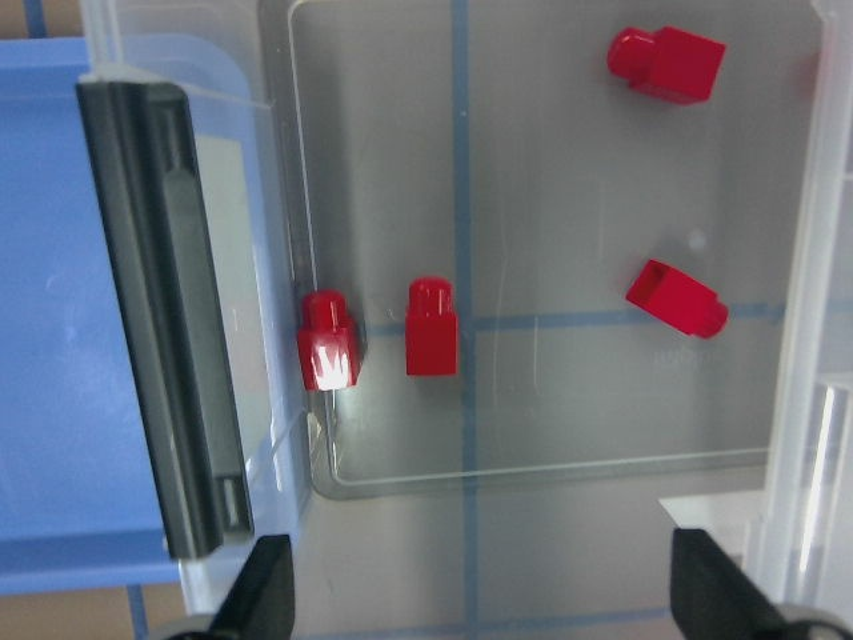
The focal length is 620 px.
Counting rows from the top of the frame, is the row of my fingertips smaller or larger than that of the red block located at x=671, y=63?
larger
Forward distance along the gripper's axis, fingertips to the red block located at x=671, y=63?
20.0 centimeters
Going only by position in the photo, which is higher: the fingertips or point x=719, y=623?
the fingertips
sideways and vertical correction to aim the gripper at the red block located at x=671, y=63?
right by 11.8 centimeters, up by 17.8 centimeters
